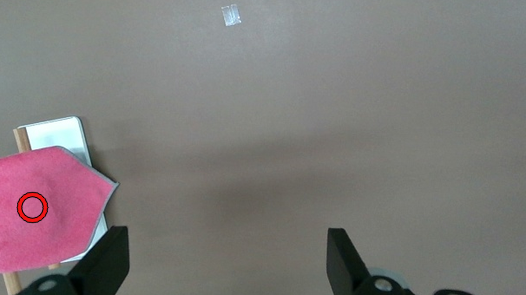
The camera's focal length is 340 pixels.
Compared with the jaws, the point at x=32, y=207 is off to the left.
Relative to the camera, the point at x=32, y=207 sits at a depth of 18 in.
